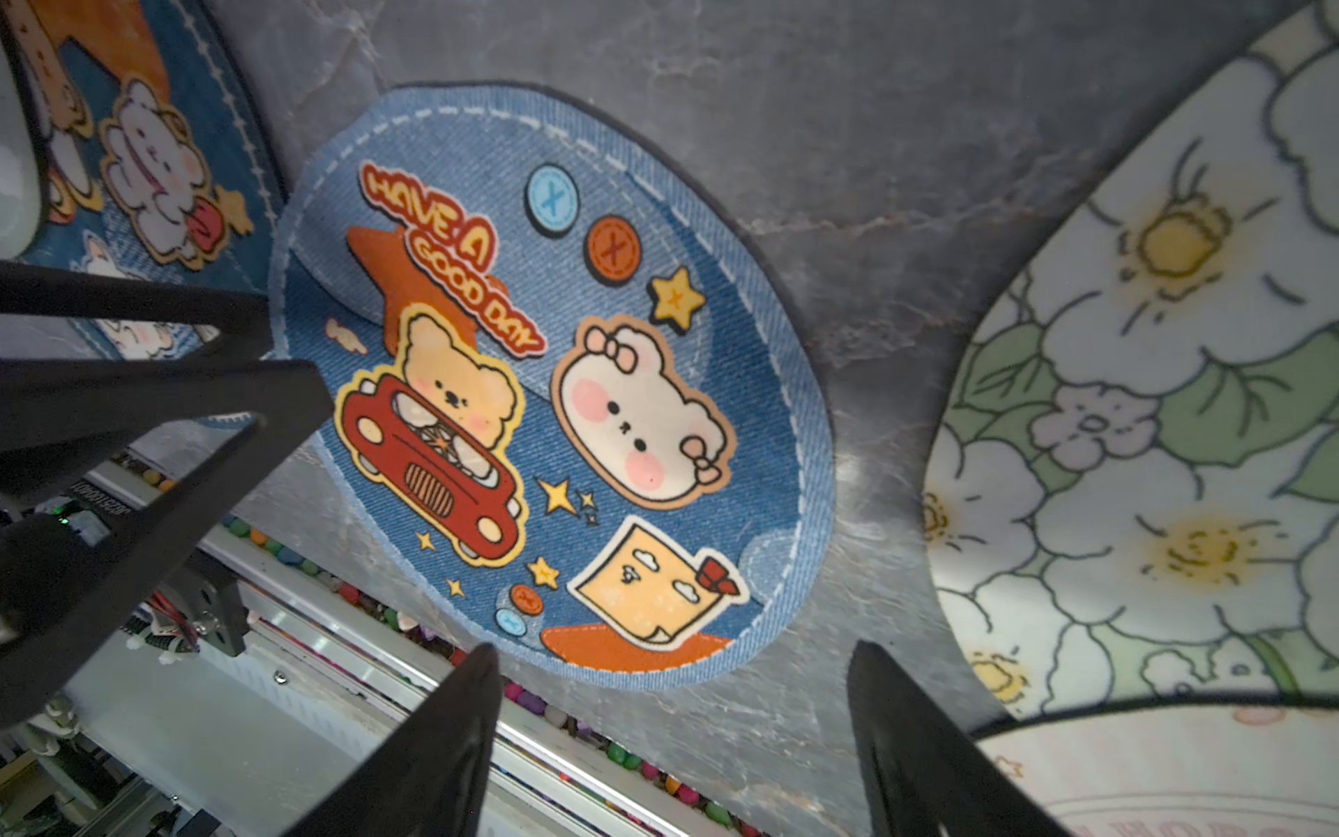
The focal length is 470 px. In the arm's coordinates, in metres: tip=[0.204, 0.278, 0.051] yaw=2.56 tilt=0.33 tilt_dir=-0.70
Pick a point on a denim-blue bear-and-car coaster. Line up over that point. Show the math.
Denim-blue bear-and-car coaster: at (565, 377)
Going straight down, the gripper lands at: (718, 547)
Offset right in the picture ~ -0.043 m
Offset up in the picture ~ 0.041 m
Picture right, in the arm's axes = (cos(yaw), sin(yaw)) = (cos(2.56), sin(2.56)) = (-0.836, 0.549)
Picture up, in the arm's axes = (-sin(yaw), cos(yaw)) = (-0.549, -0.836)
Move = offset right * picture right + offset up * picture up = -0.043 * (-0.836, 0.549) + 0.041 * (-0.549, -0.836) = (0.013, -0.058) m
Goal = tip + move = (0.204, 0.278) + (0.013, -0.058) = (0.217, 0.220) m
Distance to move = sqrt(0.013**2 + (-0.058)**2) = 0.059 m
Lined up before the move (within 0.02 m)? 0.059 >= 0.02, so no
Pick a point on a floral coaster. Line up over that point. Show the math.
Floral coaster: at (1158, 435)
Going straight down, the gripper lands at: (718, 547)
Offset right in the picture ~ 0.081 m
Offset up in the picture ~ 0.046 m
Picture right, in the arm's axes = (cos(yaw), sin(yaw)) = (cos(2.56), sin(2.56)) = (-0.836, 0.549)
Picture up, in the arm's axes = (-sin(yaw), cos(yaw)) = (-0.549, -0.836)
Move = offset right * picture right + offset up * picture up = 0.081 * (-0.836, 0.549) + 0.046 * (-0.549, -0.836) = (-0.093, 0.006) m
Goal = tip + move = (0.204, 0.278) + (-0.093, 0.006) = (0.111, 0.284) m
Distance to move = sqrt((-0.093)**2 + 0.006**2) = 0.093 m
Lined up before the move (within 0.02 m)? 0.093 >= 0.02, so no
